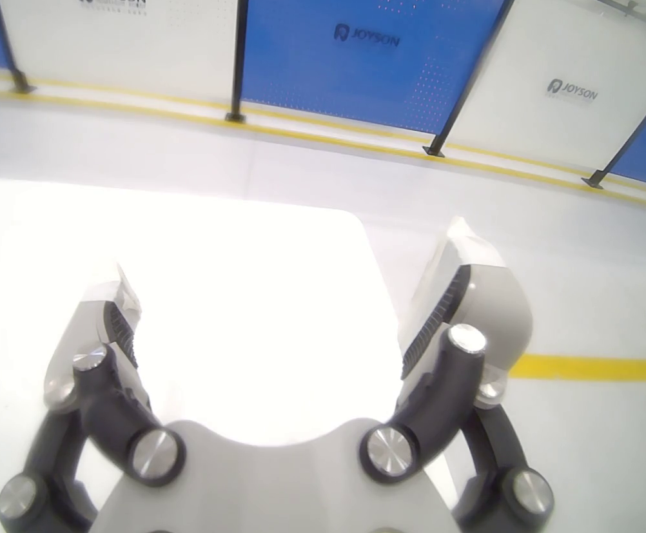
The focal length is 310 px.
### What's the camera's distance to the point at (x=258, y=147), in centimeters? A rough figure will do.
182

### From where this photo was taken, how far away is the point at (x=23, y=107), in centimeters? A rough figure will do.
156

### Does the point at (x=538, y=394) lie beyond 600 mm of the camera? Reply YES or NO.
YES

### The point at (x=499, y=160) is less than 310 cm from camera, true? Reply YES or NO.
YES

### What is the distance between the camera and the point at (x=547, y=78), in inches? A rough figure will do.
81

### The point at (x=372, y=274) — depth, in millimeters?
410

